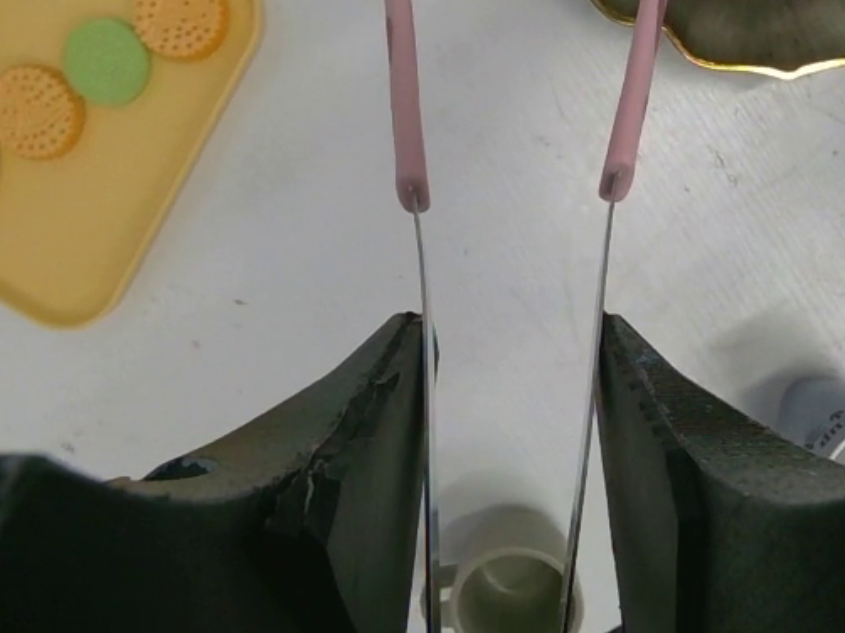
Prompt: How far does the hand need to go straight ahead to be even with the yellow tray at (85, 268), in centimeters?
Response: 15.7

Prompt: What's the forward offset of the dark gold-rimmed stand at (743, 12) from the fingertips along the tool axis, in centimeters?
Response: 21.9

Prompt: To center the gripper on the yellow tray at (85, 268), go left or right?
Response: left

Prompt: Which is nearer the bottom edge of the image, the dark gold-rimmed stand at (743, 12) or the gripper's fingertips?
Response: the gripper's fingertips

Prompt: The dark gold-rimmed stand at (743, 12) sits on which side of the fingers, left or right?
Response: right

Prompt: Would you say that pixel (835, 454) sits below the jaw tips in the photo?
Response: yes

